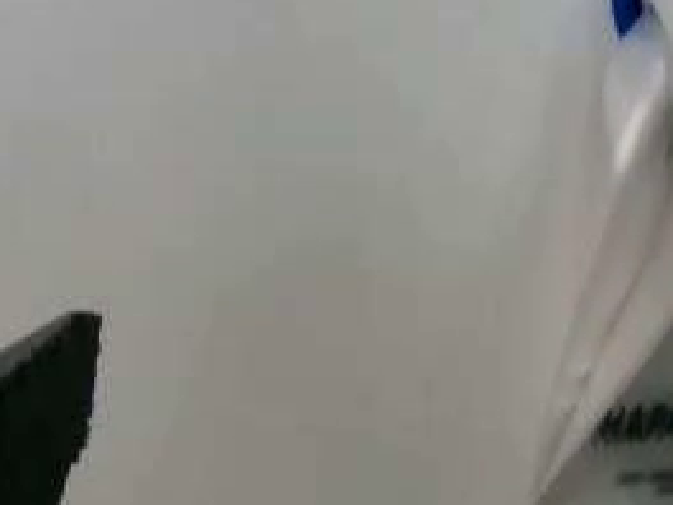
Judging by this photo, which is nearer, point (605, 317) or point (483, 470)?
point (605, 317)

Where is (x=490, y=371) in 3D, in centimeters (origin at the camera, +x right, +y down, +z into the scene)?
(9.0, 5.2, 48.1)

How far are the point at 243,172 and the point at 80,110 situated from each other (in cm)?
9.0

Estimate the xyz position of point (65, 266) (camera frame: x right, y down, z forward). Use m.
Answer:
(-0.152, 0.006, 0.470)

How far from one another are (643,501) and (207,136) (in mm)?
293

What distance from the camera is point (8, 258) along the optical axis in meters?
0.470

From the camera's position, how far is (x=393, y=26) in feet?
1.459

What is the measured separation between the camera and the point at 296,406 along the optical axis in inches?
19.14

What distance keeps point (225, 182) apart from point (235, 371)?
83mm

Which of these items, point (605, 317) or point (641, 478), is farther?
point (641, 478)

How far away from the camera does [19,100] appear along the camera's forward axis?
1.486 ft

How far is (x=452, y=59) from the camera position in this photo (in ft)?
1.468

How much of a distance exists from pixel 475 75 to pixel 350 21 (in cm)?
7.0

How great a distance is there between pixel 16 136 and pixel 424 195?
0.223 meters

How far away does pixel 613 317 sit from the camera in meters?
0.407

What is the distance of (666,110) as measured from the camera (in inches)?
14.67

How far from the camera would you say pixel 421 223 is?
1.525 feet

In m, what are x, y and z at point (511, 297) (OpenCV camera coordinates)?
(0.100, 0.019, 0.472)

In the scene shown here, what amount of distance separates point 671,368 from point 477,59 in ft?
0.568

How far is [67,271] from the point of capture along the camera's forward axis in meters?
0.471
